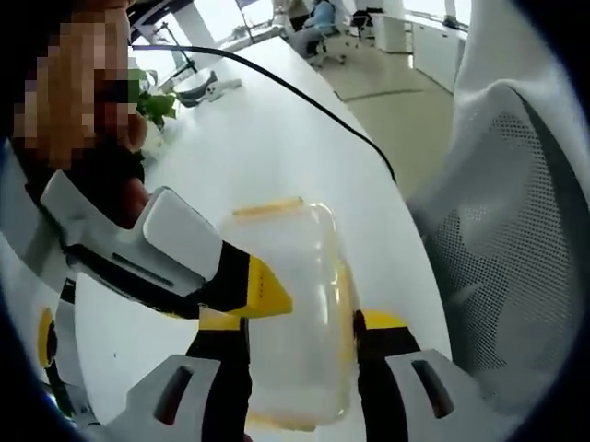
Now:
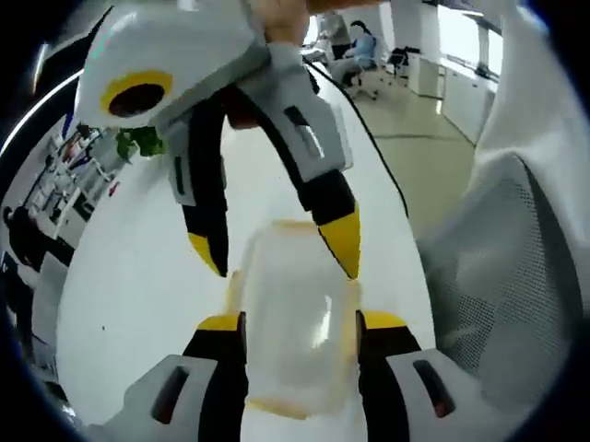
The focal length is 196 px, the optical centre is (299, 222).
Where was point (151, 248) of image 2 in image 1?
hidden
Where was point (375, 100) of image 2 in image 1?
[344, 64]
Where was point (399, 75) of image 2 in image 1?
[364, 36]
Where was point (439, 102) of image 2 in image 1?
[410, 57]
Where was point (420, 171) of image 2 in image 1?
[401, 126]
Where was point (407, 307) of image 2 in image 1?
[408, 279]
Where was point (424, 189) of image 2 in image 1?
[408, 143]
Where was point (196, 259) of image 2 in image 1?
hidden
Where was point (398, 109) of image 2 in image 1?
[368, 68]
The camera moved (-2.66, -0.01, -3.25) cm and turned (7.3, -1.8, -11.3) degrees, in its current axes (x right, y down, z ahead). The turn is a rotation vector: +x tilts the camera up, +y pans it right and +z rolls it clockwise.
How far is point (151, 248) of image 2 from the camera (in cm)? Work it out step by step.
Same point in image 1: hidden, so can't triangulate
Depth by eye ≈ 31.6 cm
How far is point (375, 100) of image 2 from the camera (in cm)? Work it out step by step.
Same point in image 1: (344, 64)
Lens distortion: too large to triangulate
Depth by eye ≈ 228.5 cm
